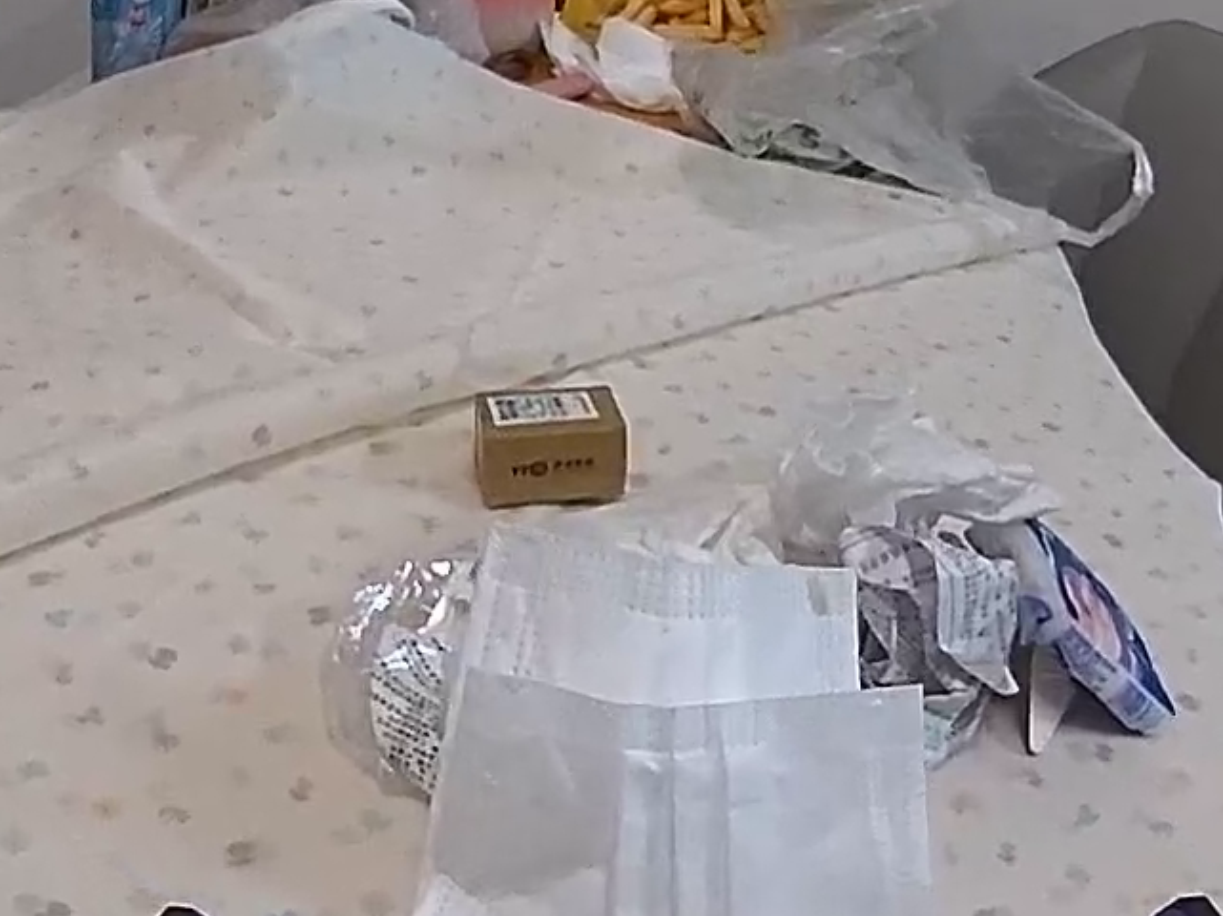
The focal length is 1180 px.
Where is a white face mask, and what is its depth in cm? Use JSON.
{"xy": [676, 821], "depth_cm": 22.8}
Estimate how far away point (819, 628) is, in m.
0.258
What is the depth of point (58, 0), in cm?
99.7
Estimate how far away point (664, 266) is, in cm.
55.0
